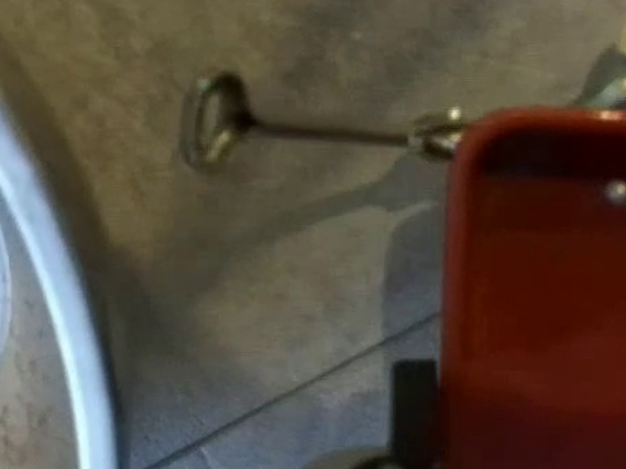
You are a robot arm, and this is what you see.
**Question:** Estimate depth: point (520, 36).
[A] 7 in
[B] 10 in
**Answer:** A

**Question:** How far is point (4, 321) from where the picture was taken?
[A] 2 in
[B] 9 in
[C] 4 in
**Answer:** B

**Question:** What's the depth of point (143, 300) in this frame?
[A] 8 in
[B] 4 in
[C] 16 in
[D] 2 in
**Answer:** A

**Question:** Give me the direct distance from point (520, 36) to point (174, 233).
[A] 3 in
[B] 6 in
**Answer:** A

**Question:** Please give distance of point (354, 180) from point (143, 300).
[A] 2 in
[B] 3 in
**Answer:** A

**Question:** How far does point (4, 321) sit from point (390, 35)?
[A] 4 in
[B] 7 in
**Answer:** A

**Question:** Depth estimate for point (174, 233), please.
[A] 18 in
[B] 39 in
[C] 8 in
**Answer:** C

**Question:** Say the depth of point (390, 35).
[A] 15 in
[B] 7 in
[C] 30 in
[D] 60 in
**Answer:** B

